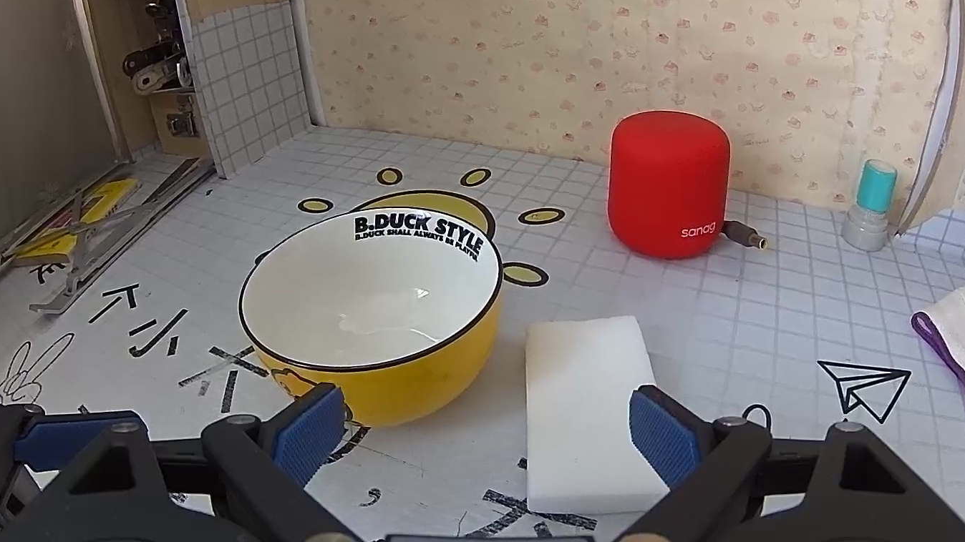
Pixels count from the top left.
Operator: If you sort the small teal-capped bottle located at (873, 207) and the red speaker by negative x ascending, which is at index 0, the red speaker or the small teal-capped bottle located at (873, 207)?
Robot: the small teal-capped bottle
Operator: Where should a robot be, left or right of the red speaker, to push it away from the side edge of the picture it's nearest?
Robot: right
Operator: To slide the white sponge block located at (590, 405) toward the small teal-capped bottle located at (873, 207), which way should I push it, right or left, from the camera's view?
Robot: right
